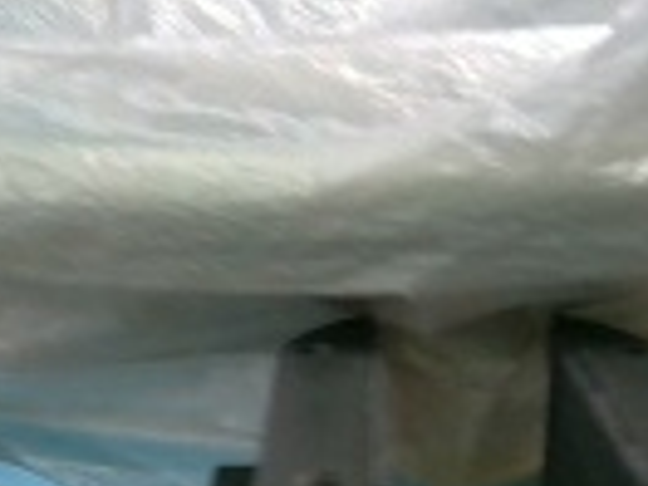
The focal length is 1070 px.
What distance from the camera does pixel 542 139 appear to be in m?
0.092

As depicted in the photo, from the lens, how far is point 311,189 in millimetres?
95

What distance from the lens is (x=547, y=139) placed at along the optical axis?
92 millimetres

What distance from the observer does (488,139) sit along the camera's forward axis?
0.305ft
